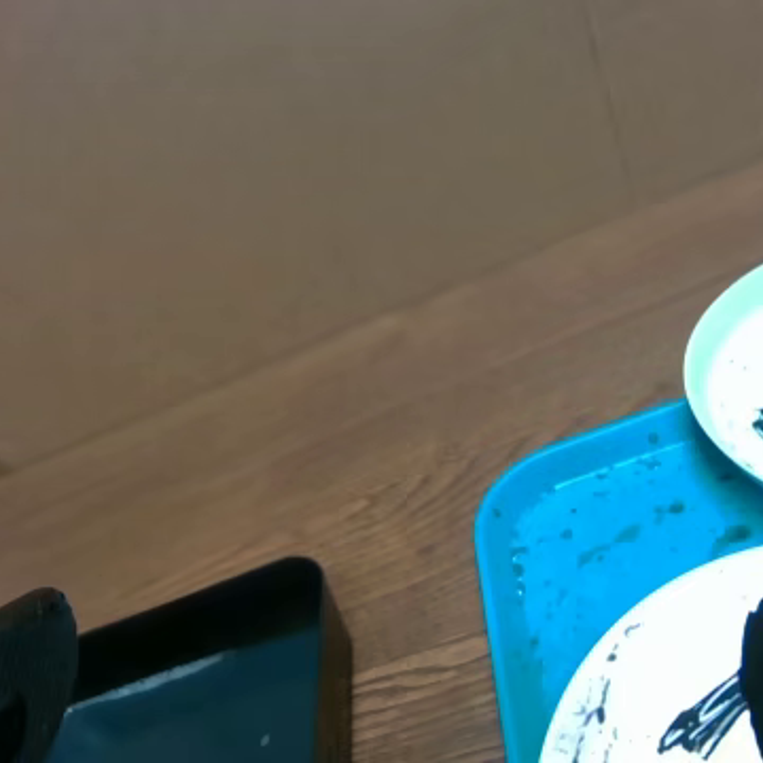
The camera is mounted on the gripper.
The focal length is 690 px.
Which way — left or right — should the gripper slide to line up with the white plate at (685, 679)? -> right
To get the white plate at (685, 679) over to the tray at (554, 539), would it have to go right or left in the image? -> left
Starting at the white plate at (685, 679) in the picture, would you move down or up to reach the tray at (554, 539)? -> up
